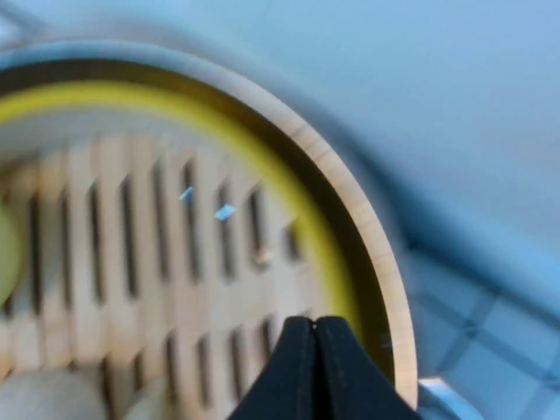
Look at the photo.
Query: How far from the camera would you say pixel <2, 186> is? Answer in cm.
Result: 24.3cm
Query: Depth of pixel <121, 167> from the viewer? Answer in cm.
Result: 23.1cm
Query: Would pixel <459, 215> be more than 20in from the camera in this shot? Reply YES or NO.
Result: NO
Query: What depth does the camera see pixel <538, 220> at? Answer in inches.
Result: 7.5in
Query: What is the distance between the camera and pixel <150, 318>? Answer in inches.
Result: 8.9in
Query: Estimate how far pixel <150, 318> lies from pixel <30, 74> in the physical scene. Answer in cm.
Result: 10.9cm
